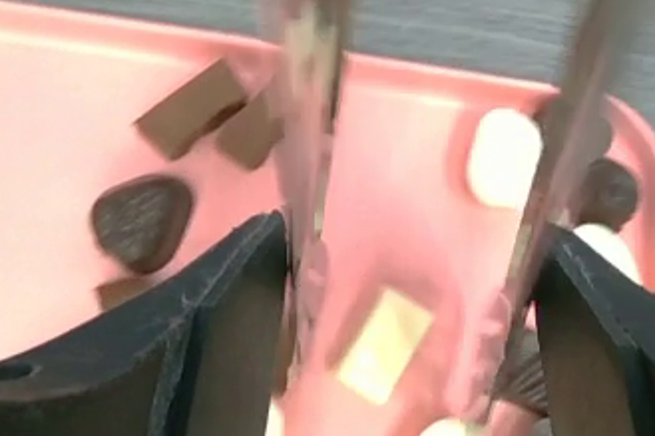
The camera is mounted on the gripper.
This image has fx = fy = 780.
Query: To hold on to the brown chocolate block at [202, 104] with a single half-width crop, which side should I cut away, left or right?
Result: right
Query: Would the test x < width / 2 evaluate to true for the brown chocolate block at [202, 104]?
Result: yes
